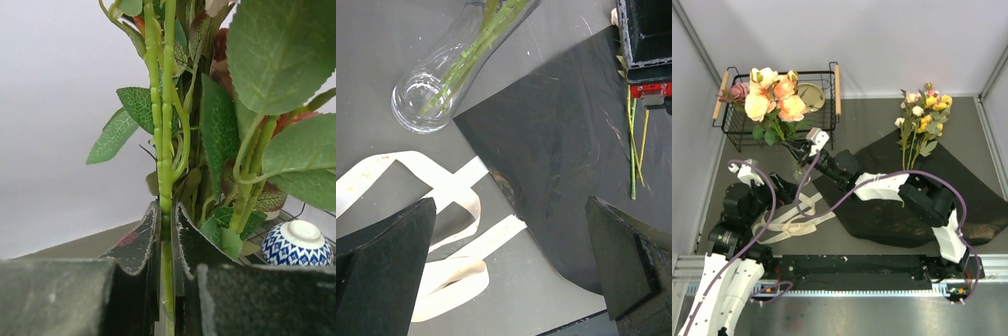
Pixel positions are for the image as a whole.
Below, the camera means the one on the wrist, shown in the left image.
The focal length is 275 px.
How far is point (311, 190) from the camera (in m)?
0.096
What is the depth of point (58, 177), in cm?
50.8
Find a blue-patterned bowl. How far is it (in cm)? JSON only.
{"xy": [295, 245], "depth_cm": 43.3}
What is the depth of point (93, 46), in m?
0.452
